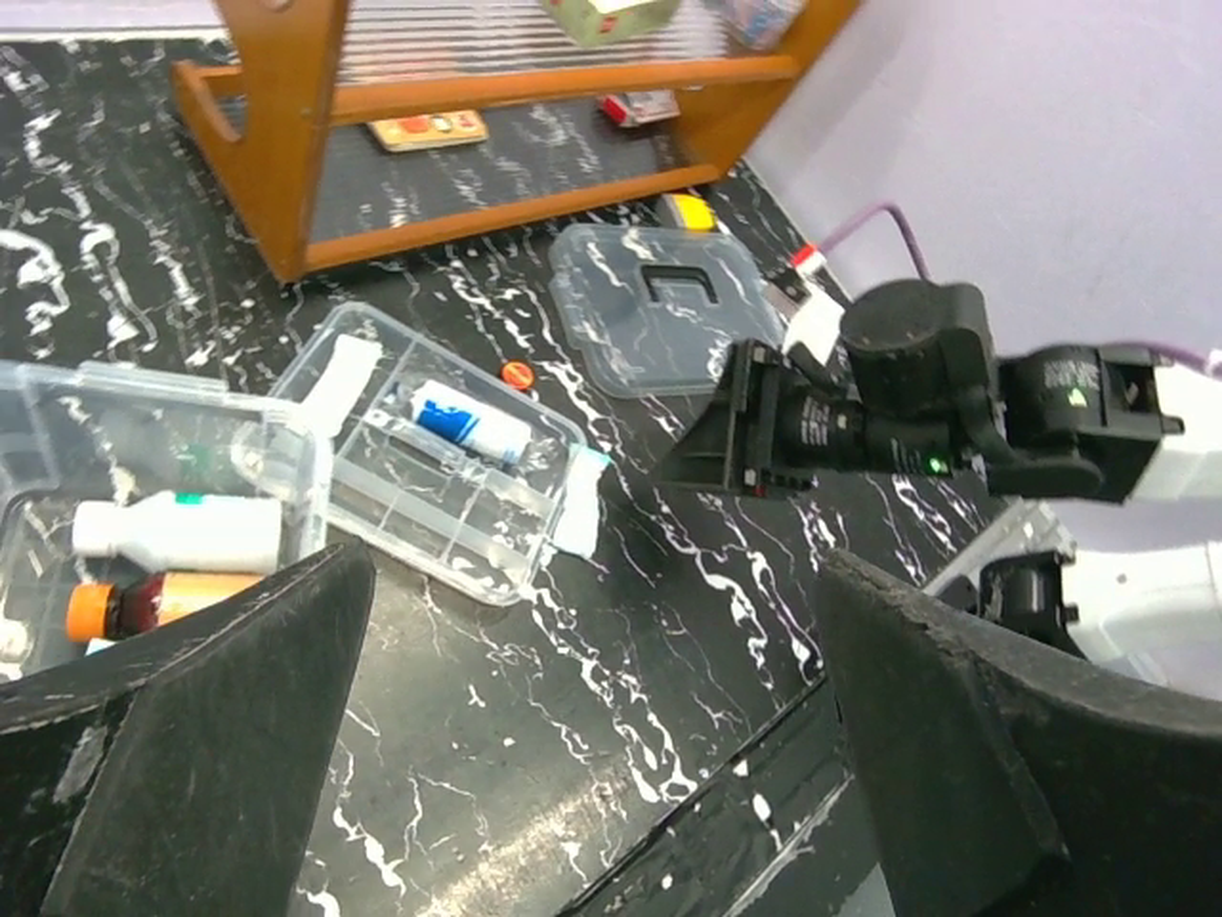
Let me know whether the white bottle located at (x=172, y=530) exceeds 51 mm in width.
no
